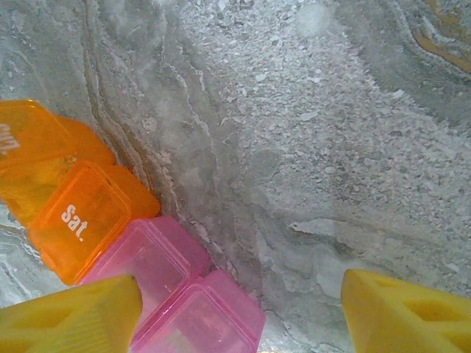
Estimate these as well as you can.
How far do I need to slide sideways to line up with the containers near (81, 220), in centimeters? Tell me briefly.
Measured left/right from the fingertips, the containers near (81, 220) sits 5.5 centimeters left.
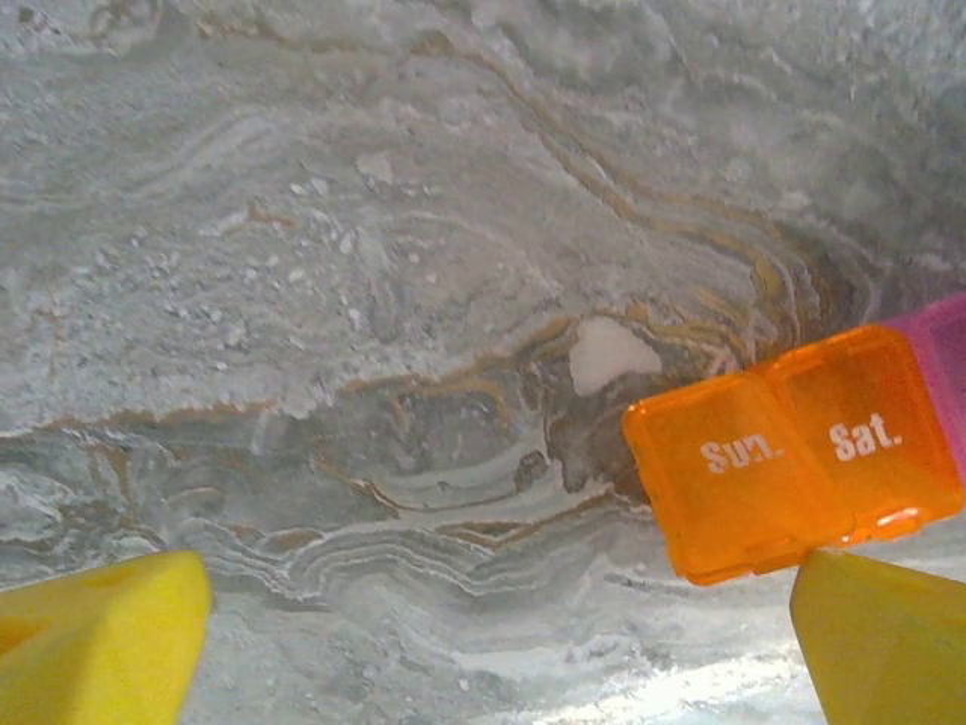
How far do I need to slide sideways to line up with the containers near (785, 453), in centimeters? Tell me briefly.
Measured left/right from the fingertips, the containers near (785, 453) sits 5.7 centimeters right.
